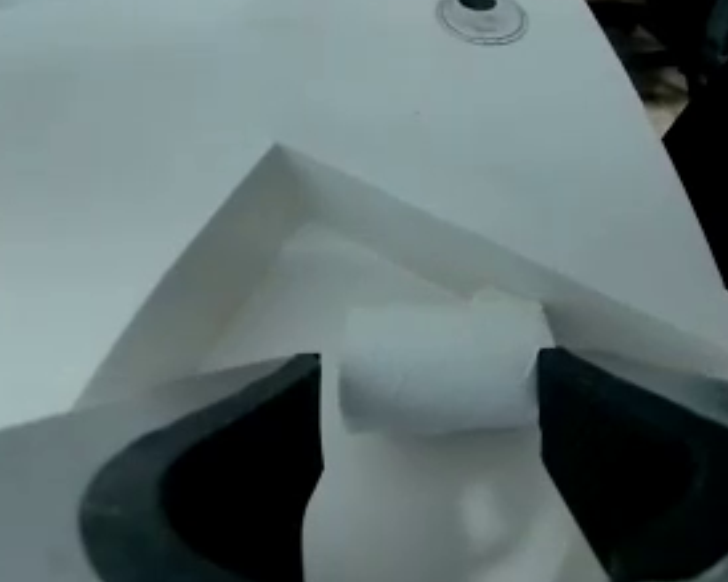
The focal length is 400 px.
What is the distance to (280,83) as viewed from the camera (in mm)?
221

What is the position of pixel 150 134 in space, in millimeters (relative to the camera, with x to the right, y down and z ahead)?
(-131, -86, 219)

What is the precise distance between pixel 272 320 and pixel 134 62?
22.5 cm

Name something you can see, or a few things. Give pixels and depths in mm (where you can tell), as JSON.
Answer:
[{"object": "drawer", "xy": [378, 200], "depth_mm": 127}, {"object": "small round disc", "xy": [487, 19], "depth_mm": 223}, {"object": "small white block", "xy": [439, 368]}]

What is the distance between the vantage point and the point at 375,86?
0.701 ft

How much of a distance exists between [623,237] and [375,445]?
0.480 ft

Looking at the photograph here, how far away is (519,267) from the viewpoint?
0.372 ft

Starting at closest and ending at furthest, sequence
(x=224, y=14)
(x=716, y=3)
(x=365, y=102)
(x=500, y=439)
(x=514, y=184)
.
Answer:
1. (x=500, y=439)
2. (x=514, y=184)
3. (x=365, y=102)
4. (x=224, y=14)
5. (x=716, y=3)

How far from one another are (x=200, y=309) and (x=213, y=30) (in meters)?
0.219

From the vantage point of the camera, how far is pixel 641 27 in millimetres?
1097

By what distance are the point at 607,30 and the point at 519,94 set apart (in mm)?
1496

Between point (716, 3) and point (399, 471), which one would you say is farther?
point (716, 3)

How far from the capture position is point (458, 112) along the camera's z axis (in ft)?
0.666

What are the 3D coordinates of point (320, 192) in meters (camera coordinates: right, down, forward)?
(-0.016, -0.035, 0.143)

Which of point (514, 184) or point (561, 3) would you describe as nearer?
point (514, 184)

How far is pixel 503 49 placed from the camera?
21.5cm

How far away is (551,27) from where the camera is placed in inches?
8.60

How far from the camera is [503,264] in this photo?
11.7cm
